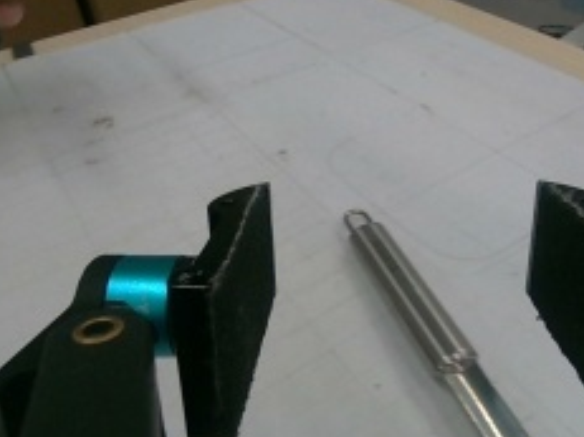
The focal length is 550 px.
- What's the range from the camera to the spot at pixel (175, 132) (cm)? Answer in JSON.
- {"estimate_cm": 42.4}
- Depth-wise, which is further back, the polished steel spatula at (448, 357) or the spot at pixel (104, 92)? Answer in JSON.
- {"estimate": "spot at pixel (104, 92)"}
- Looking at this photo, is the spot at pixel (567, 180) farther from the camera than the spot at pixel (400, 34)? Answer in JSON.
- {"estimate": false}
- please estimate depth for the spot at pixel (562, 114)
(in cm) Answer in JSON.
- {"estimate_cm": 38.7}
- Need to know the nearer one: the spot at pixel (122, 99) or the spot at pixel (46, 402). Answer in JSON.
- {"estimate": "spot at pixel (46, 402)"}
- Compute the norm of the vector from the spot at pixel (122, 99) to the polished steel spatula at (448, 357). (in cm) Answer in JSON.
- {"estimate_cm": 36.1}
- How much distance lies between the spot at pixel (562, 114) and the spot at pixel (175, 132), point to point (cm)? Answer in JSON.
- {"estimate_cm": 28.9}
